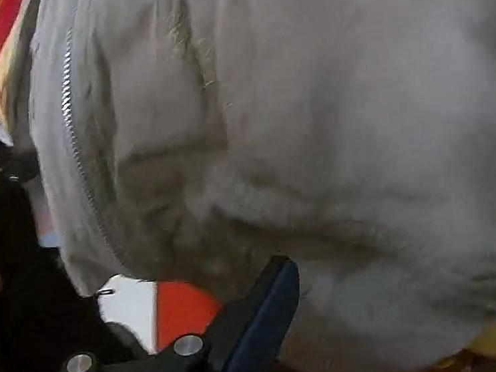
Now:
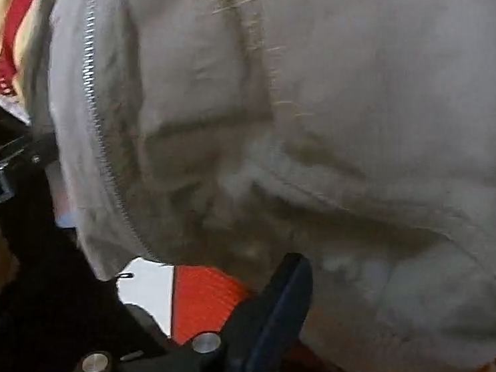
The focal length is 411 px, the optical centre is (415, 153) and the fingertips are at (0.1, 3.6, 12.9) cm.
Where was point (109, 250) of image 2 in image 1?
[90, 268]
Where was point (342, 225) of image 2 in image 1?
[292, 242]
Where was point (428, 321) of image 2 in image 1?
[375, 328]
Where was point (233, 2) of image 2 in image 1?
[190, 41]
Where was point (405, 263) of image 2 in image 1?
[351, 276]
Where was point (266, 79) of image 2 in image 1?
[221, 111]
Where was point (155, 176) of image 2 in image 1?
[129, 199]
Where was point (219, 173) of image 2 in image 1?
[184, 196]
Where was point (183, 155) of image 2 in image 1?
[153, 180]
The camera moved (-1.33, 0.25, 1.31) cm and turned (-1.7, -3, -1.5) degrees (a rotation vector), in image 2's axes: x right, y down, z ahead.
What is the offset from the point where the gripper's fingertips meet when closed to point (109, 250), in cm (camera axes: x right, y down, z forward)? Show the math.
In image 1: (90, 268)
Lens distortion: too large to triangulate
Depth ≈ 16.1 cm
Right of the camera ≈ -15.5 cm
Down from the camera ≈ 4.9 cm
Offset = (right, down, depth) − fingertips = (-15.5, 4.9, 16.1) − (0.1, 3.6, 12.9) = (-15.6, 1.3, 3.2) cm
Between the fingers? no
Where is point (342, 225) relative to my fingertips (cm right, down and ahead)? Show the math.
In image 1: (292, 242)
Lens distortion: too large to triangulate
Depth ≈ 12.3 cm
Right of the camera = (x − centre x) × depth ÷ focal length = (342 − 415) × 12.3 ÷ 411 = -2.2 cm
Down from the camera = (y − centre y) × depth ÷ focal length = (225 − 153) × 12.3 ÷ 411 = 2.2 cm
Offset = (right, down, depth) − fingertips = (-2.2, 2.2, 12.3) − (0.1, 3.6, 12.9) = (-2.3, -1.4, -0.6) cm
Between the fingers? maybe
